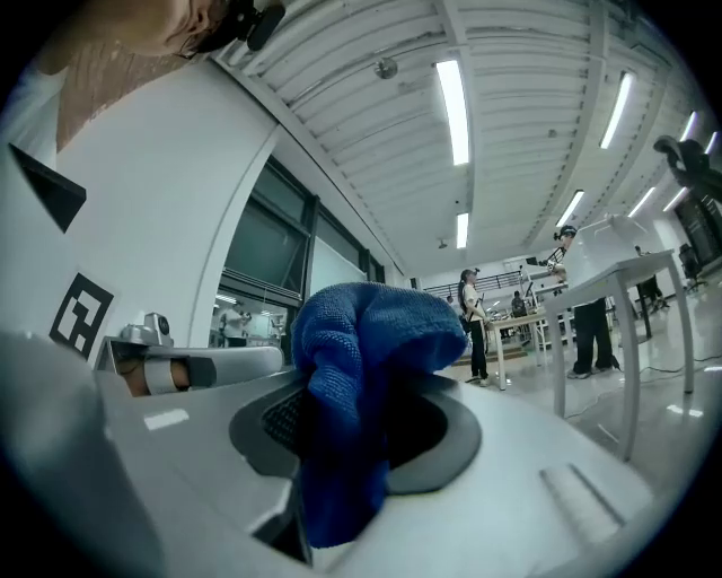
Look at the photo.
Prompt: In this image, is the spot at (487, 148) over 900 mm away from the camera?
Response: Yes

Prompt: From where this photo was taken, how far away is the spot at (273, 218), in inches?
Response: 61.4 in, roughly.

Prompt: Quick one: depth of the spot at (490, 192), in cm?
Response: Roughly 222.3 cm.

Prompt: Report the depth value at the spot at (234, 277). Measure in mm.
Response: Estimated at 1091 mm.

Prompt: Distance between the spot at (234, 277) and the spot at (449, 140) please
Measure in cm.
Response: I'd say 269.0 cm.

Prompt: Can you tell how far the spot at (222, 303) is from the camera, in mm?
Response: Its depth is about 1040 mm.

